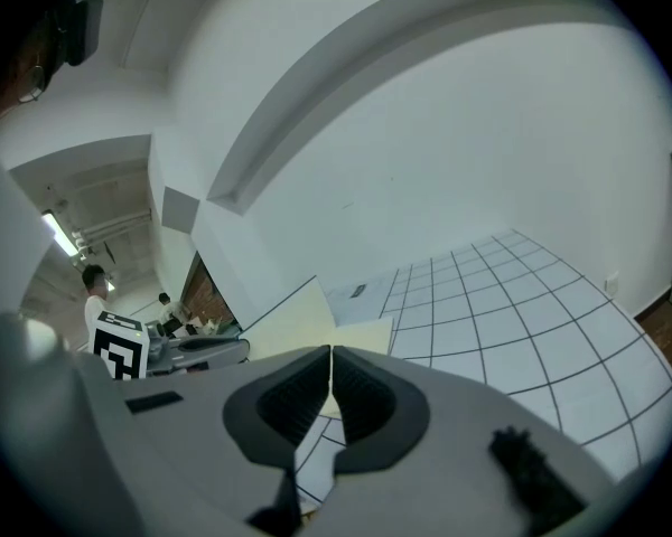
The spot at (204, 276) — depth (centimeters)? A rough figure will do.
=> Roughly 156 cm.
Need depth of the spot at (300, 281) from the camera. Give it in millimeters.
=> 841 mm from the camera.
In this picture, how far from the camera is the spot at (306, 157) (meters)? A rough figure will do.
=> Depth: 0.56 m.
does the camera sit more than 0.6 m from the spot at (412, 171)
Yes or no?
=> No.
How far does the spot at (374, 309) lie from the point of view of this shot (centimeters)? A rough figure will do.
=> That's 42 cm.
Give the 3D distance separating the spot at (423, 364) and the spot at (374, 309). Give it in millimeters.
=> ~218 mm
